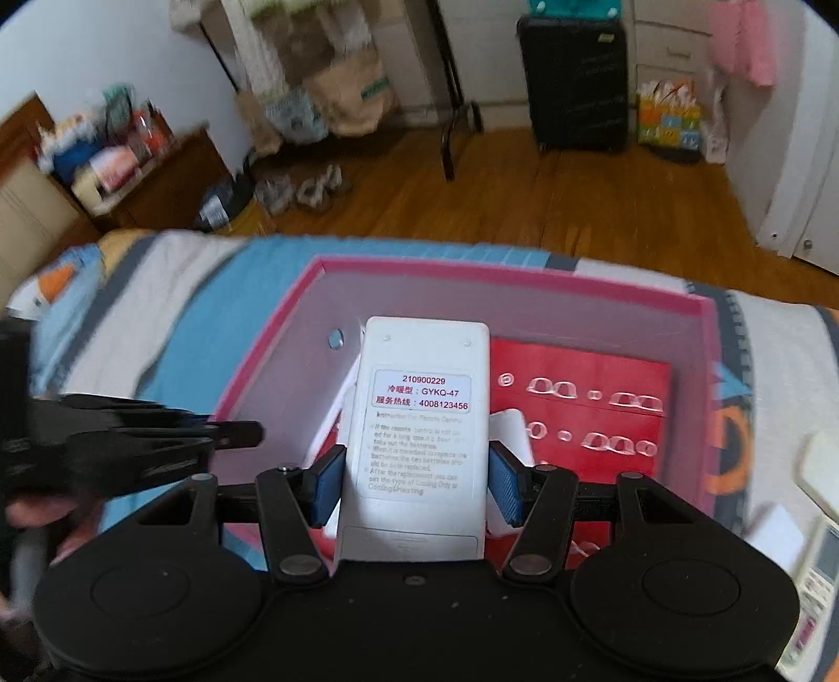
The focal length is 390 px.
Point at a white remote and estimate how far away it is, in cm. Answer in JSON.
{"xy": [418, 455], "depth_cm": 12.8}
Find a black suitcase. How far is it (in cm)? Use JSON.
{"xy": [575, 60], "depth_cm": 87.9}
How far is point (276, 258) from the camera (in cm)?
52.0
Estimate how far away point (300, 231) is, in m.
1.313
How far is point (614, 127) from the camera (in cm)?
104.8
